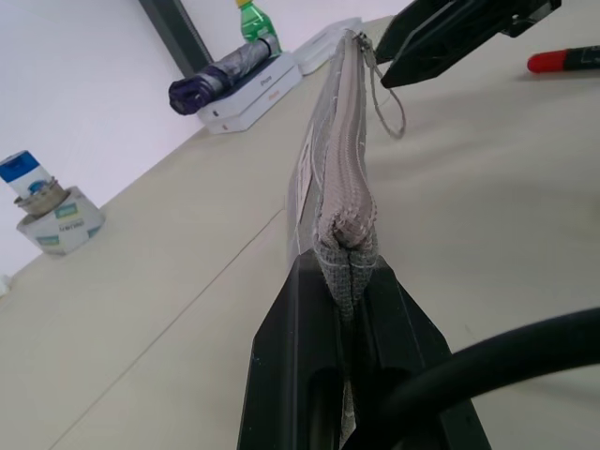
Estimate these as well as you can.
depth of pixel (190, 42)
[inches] The camera is 35.2 in from pixel (190, 42).
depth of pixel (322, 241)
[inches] The camera is 2.7 in from pixel (322, 241).
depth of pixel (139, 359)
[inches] The camera is 10.9 in from pixel (139, 359).
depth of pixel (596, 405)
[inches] The camera is 5.0 in from pixel (596, 405).
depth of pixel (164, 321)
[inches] The camera is 11.8 in from pixel (164, 321).
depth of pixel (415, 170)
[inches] The camera is 11.6 in from pixel (415, 170).
